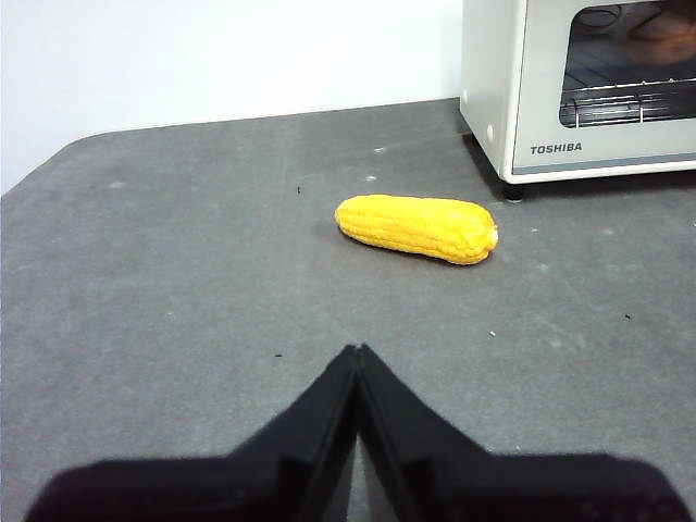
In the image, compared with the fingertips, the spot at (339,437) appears lower.
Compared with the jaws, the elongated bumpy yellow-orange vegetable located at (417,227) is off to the right.
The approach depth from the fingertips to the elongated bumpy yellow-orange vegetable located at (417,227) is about 24.1 centimeters.
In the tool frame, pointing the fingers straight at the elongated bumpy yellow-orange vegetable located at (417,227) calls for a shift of 4.3 centimeters to the right and 3.2 centimeters down.
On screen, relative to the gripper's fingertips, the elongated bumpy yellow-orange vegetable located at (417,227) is higher.
